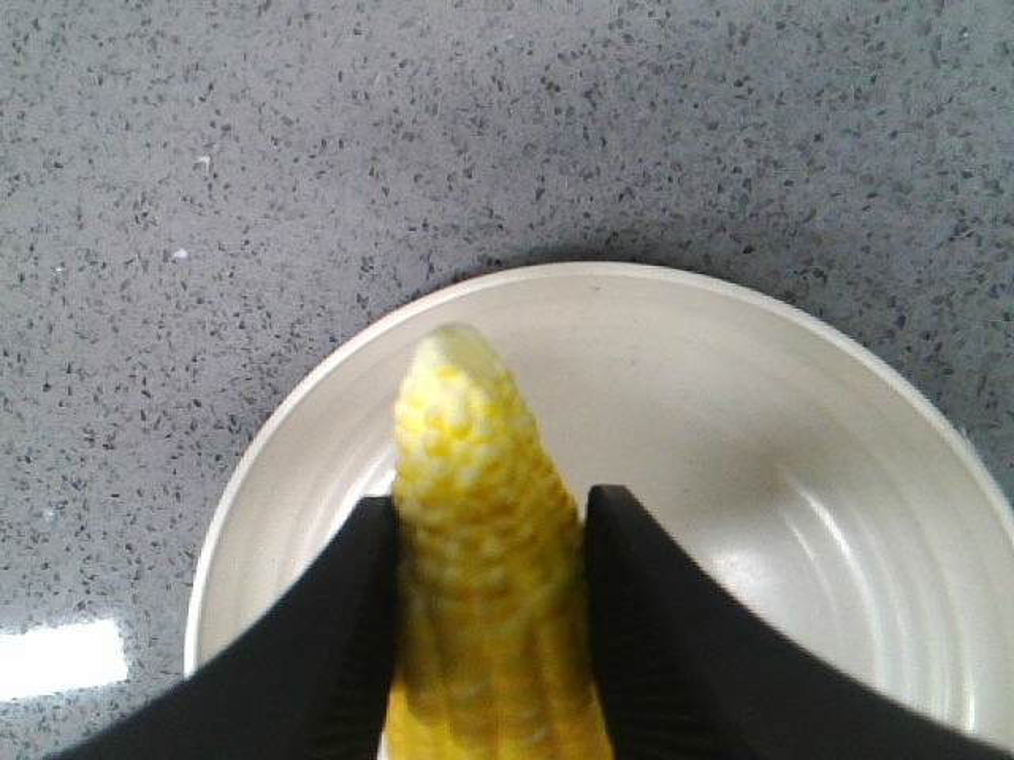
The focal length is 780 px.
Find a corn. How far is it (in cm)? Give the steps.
Pixel: (495, 684)
Opposite edges: (401, 542), (580, 542)
Apparent span = 580 - 401 = 179 px
Physical span ≈ 2.5 cm
Depth = focal length × physical span / apparent span = 780 × 2.5 / 179 = 10.9 cm
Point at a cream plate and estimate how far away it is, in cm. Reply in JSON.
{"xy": [797, 466], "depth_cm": 18.8}
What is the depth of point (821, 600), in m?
0.188
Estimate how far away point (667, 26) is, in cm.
20.8
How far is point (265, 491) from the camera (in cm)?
20.0
